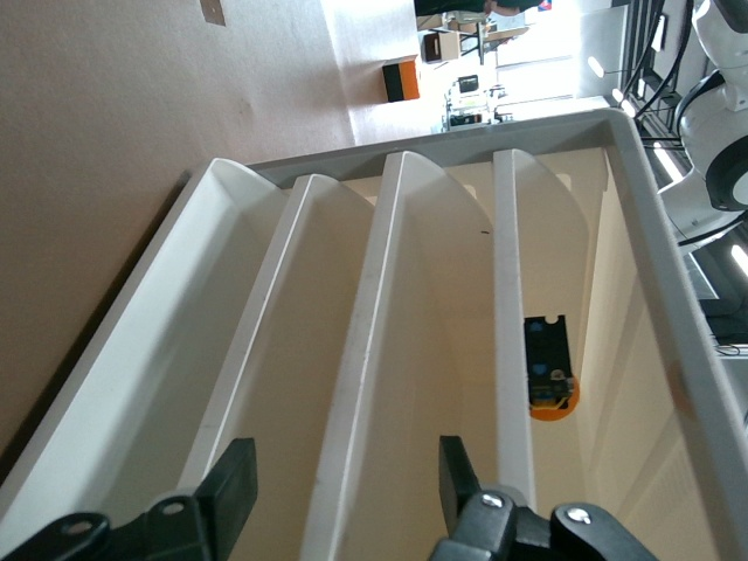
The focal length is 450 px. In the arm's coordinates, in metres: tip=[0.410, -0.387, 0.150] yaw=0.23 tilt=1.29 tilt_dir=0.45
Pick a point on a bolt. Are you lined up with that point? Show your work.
Bolt: at (577, 514)
Where the gripper would land, going straight down: (70, 438)
Error right in the picture ≈ -0.044 m, ignoring height (the point only appears right of the landing spot because of the viewpoint)
Error up in the picture ≈ 0.002 m
Picture right, in the arm's axes = (cos(yaw), sin(yaw)) = (cos(0.23), sin(0.23)) = (0.974, 0.228)
Picture up, in the arm's axes = (-sin(yaw), cos(yaw)) = (-0.228, 0.974)
Move = error right * picture right + error up * picture up = -0.044 * (0.974, 0.228) + 0.002 * (-0.228, 0.974) = (-0.043, -0.008) m
Goal = tip + move = (0.410, -0.387) + (-0.043, -0.008) = (0.367, -0.395) m
Distance to move = sqrt((-0.043)^2 + (-0.008)^2) = 0.044 m
Lined up (within 0.02 m)? 0.044 >= 0.02, so no
